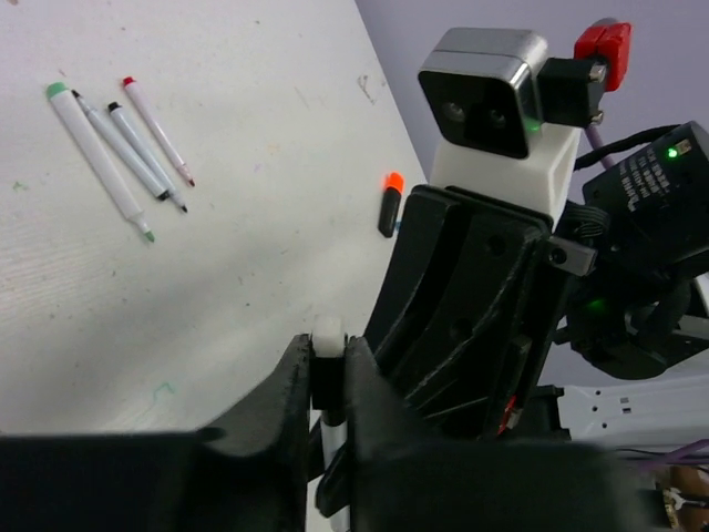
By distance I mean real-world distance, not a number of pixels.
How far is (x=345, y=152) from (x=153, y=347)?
347 mm

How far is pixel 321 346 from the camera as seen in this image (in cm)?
12.6

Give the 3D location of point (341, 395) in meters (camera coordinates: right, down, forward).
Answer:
(-0.006, 0.039, 0.134)

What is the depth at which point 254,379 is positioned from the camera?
341 millimetres

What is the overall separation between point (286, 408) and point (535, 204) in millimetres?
128

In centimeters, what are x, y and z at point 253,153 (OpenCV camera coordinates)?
(-10.2, -10.9, 40.6)

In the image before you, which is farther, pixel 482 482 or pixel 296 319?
pixel 296 319

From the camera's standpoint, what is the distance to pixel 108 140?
0.952 feet

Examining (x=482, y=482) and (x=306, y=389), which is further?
(x=306, y=389)

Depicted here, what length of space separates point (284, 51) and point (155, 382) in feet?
1.281

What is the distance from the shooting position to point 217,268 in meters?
0.340

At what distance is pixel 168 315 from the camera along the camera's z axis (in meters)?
0.297

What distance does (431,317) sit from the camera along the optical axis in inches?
6.86

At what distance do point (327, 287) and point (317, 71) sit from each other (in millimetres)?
285

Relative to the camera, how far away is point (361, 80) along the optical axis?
635 mm

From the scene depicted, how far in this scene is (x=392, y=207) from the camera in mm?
580

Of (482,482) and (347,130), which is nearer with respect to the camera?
(482,482)
